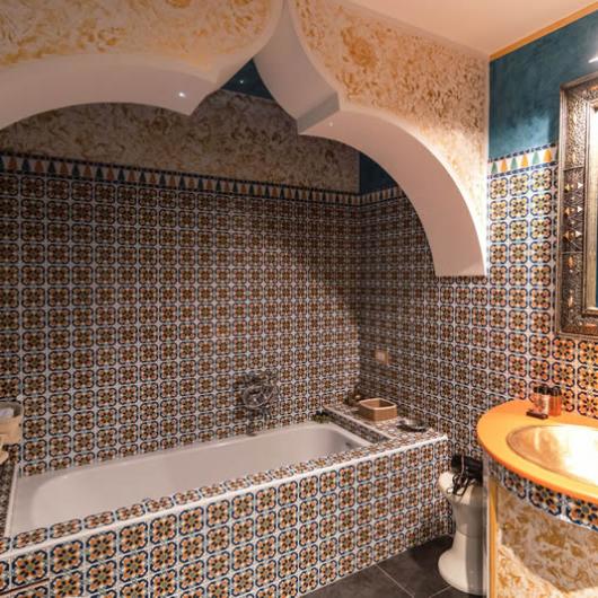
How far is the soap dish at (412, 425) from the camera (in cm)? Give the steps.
Edge pixels: (397, 424), (427, 427)
Actual span ≈ 20.2 cm
Apparent span = √((427 − 397)² + (427 − 424)²) = 30 px
Focal length ≈ 440 px
Depth = focal length × actual span ÷ apparent span = 440 × 20.2 ÷ 30 = 296.3 cm
